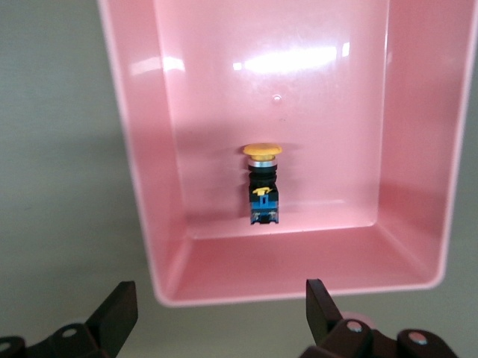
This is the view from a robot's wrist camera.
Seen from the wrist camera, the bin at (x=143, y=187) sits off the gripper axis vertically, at 4.7 centimetres up.
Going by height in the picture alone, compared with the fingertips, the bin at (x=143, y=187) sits higher.
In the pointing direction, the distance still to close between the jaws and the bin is 6.6 centimetres.
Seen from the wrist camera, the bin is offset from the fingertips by 6.4 centimetres to the left.
